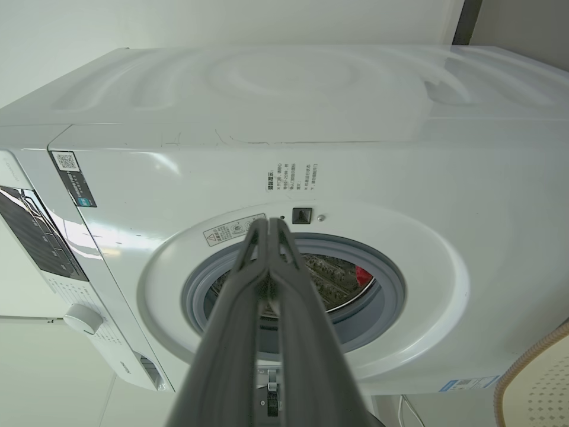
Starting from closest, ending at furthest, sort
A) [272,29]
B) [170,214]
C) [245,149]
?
[245,149] < [170,214] < [272,29]

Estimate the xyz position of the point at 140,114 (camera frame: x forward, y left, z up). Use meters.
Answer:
(0.314, 0.160, 0.110)

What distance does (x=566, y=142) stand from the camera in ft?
0.93

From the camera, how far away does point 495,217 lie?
1.093 ft

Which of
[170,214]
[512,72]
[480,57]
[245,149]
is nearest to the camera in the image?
[245,149]

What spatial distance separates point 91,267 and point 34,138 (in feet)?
0.57

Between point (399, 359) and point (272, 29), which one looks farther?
point (272, 29)

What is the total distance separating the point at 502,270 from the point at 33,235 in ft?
1.96

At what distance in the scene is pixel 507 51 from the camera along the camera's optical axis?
64.7cm

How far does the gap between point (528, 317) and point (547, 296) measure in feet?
0.19

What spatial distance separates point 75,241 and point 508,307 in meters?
0.61

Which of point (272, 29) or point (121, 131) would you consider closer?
point (121, 131)

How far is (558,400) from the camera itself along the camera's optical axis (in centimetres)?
47.4

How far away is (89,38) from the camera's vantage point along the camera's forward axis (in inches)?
28.42

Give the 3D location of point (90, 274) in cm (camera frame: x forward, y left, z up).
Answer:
(37.3, 26.0, -8.1)

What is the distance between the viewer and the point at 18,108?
32.7 centimetres

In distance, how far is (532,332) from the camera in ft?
1.69

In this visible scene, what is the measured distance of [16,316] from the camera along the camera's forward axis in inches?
55.93

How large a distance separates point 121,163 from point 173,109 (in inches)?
3.88

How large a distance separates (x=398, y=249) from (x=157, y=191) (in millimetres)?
301

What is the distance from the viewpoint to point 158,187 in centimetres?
28.6

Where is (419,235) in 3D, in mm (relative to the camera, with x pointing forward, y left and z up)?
(369, -164, -26)
